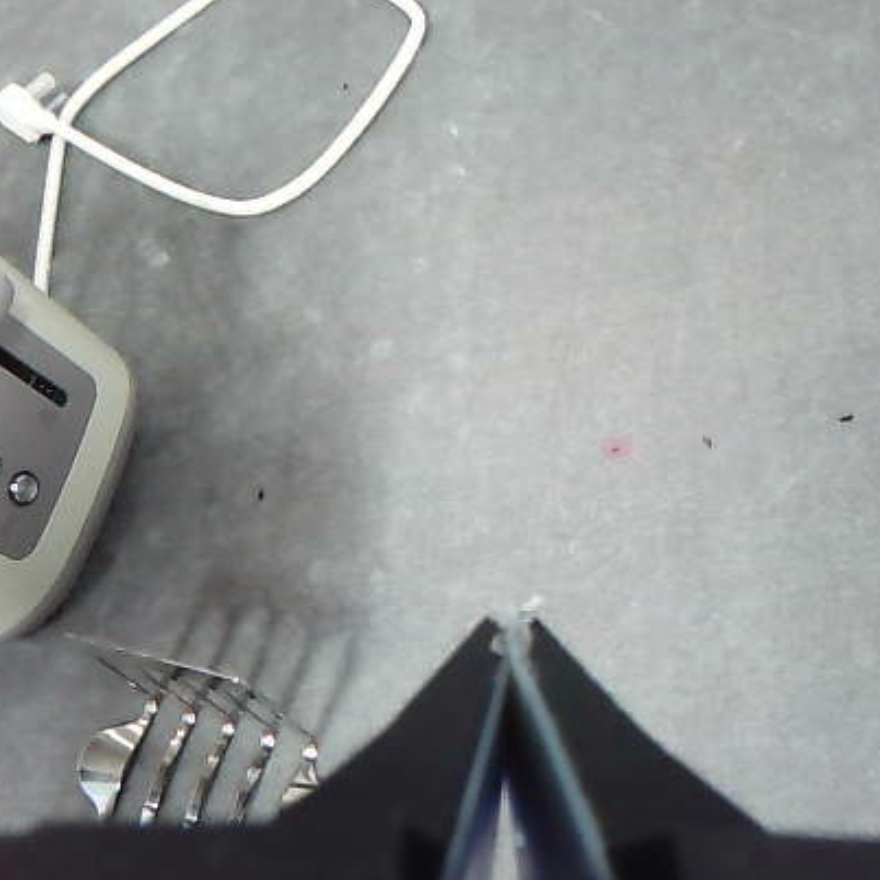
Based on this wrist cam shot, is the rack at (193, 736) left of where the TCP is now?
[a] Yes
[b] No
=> [a]
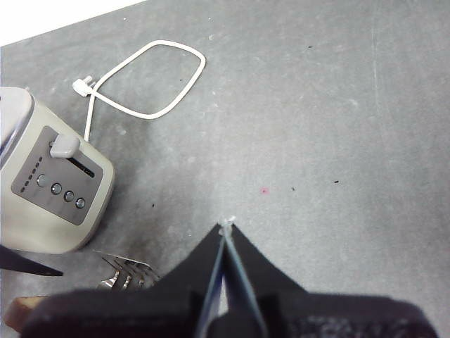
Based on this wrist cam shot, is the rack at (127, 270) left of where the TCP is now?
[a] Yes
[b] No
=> [a]
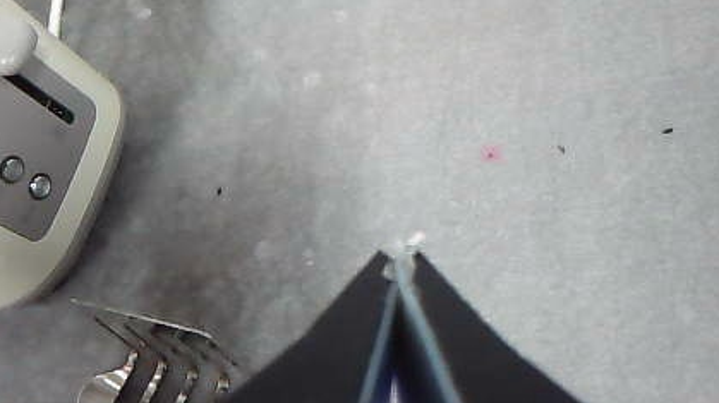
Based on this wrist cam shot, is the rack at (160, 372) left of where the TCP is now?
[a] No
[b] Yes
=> [b]
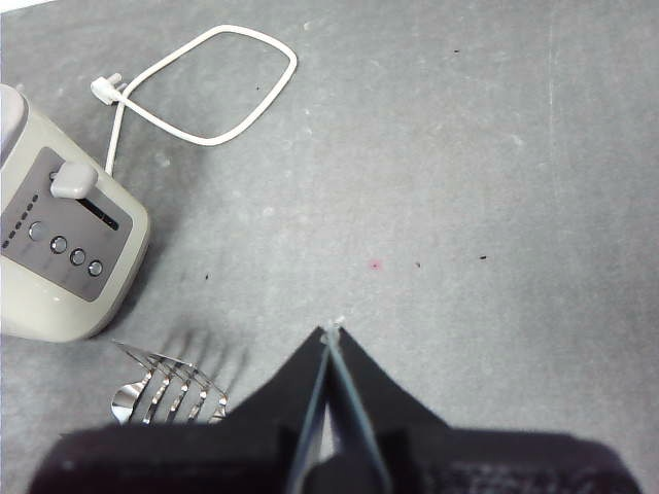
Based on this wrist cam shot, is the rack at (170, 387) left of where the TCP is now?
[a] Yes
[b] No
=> [a]
